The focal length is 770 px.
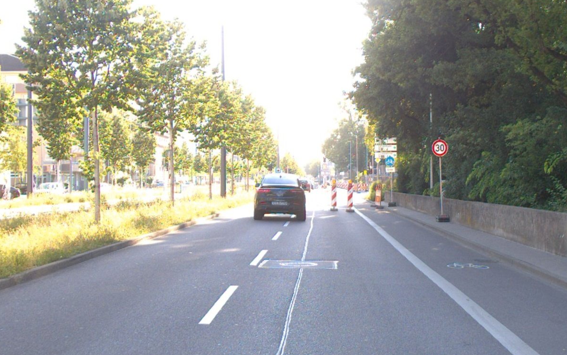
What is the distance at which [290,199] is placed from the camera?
28.4 meters

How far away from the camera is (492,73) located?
28270 mm

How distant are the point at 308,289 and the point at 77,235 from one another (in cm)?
826

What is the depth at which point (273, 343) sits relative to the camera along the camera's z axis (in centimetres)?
736

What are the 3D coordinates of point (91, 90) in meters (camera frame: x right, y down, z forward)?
(-4.85, -2.09, 19.74)

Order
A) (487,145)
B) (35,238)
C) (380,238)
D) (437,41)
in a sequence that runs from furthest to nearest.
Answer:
(437,41)
(487,145)
(380,238)
(35,238)

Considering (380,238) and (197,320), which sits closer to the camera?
(197,320)

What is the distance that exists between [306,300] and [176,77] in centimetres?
2151

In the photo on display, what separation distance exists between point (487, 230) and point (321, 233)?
15.9 feet

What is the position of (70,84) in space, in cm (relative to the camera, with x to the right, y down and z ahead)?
(-549, -227, 2022)

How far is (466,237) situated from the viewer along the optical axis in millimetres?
20509

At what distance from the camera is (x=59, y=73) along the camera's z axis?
788 inches

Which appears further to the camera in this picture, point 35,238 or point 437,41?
point 437,41

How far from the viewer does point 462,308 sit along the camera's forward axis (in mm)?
9447

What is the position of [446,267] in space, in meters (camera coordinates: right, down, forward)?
(3.05, 1.60, 14.18)

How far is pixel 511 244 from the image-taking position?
17.6m

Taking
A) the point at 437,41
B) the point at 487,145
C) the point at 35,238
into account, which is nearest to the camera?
the point at 35,238

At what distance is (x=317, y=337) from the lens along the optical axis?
761 cm

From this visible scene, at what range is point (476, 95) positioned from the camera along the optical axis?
32.2 meters

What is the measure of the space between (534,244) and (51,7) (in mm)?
12506

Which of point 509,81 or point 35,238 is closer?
point 35,238

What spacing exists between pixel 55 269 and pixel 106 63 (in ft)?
25.9

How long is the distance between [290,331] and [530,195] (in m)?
14.9
